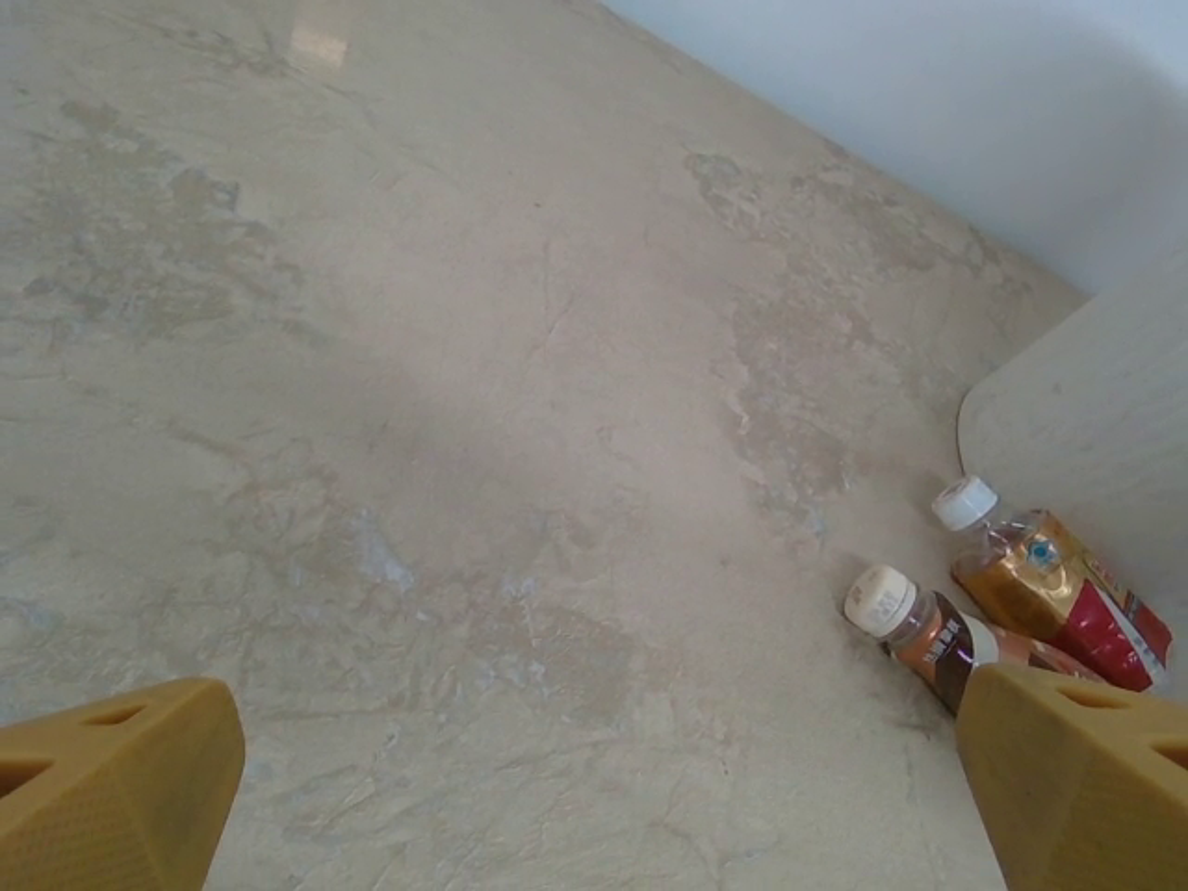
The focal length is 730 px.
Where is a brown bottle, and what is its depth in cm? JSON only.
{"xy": [925, 632], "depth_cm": 32.9}
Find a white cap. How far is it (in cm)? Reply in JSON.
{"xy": [968, 500], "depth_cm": 38.7}
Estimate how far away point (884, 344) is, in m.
0.497
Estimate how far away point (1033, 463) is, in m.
0.418
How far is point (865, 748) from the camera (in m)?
0.321
